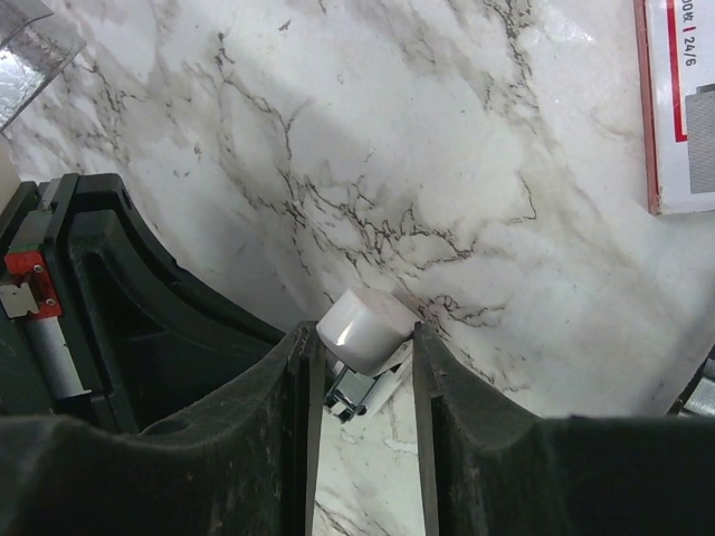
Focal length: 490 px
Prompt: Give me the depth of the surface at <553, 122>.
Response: about 156 mm

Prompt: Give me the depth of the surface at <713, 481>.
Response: about 29 mm

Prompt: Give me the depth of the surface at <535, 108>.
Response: about 159 mm

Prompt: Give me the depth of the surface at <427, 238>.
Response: about 188 mm

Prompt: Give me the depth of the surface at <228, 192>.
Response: about 236 mm

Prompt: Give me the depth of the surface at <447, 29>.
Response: about 168 mm

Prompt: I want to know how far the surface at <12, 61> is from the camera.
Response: about 100 mm

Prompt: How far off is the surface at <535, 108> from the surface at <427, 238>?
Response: about 61 mm

